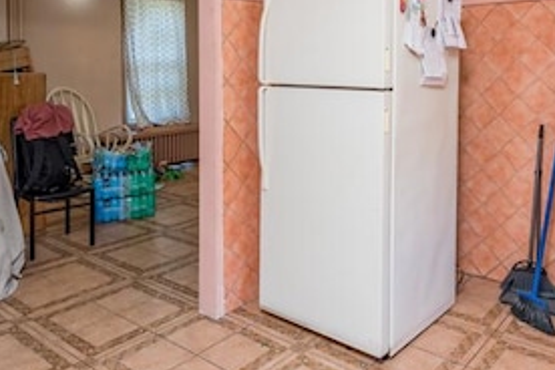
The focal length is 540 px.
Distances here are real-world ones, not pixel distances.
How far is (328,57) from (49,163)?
2.41 m

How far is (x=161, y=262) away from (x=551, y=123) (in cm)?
258

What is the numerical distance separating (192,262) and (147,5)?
12.5 feet

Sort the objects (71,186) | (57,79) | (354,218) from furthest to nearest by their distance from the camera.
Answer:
(57,79) → (71,186) → (354,218)

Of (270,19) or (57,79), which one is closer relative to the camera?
(270,19)

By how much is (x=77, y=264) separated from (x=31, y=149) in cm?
86

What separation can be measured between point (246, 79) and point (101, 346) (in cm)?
145

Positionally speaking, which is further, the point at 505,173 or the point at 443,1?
the point at 505,173

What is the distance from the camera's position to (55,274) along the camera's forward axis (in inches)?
140

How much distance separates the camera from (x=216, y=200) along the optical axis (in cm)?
284

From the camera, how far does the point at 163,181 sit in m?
6.11

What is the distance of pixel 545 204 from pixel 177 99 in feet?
15.9

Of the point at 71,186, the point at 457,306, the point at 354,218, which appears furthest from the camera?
the point at 71,186

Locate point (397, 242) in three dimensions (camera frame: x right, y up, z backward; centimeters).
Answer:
(53, -23, -238)

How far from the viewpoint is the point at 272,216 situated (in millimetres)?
2761

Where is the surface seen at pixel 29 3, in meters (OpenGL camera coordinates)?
(-2.50, 1.88, -5.43)

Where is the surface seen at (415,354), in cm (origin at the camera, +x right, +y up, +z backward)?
(63, -73, -249)

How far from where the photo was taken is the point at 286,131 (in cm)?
260

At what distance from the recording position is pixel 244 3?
274 centimetres

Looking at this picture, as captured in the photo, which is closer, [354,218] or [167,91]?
[354,218]

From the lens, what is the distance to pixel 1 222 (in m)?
3.47

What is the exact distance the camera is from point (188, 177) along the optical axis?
20.7 feet

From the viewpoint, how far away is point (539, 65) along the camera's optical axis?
283 cm
